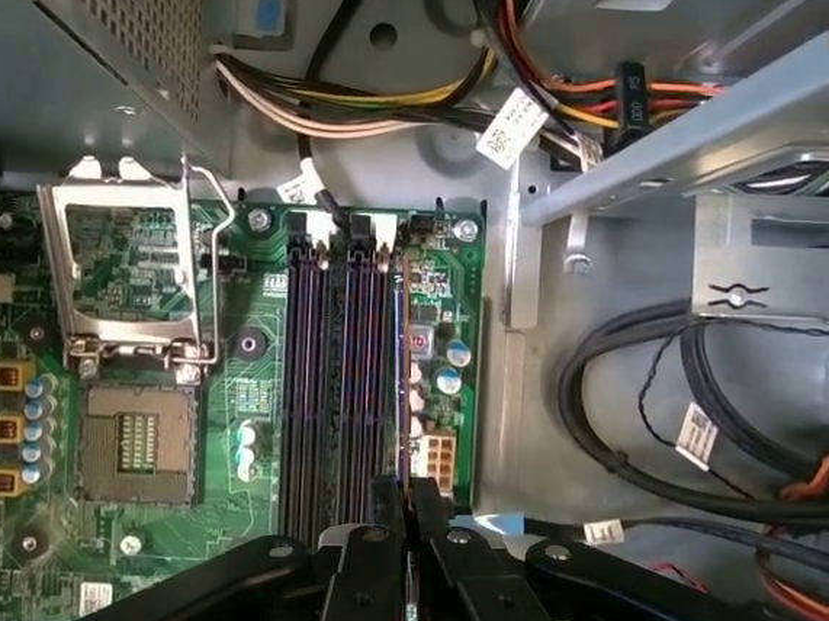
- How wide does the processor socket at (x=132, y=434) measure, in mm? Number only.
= 40
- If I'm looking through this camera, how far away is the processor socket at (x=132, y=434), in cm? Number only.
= 20.1
